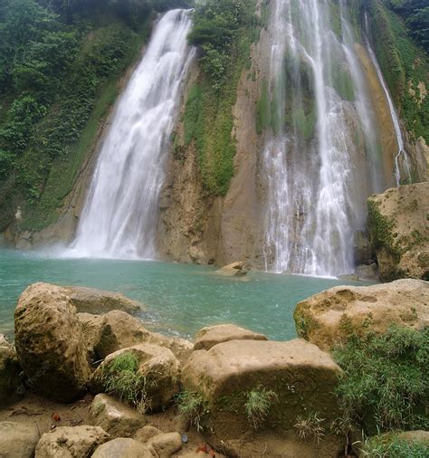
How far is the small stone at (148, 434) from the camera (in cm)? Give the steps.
Edge pixels: (136, 439), (155, 427)
Real size ≈ 19.7 cm
Size in the image = √((155 − 136)² + (439 − 427)²) = 22 px
Focal length ≈ 380 px
Depth = focal length × real size / size in the image = 380 × 19.7 / 22 = 340.3 cm
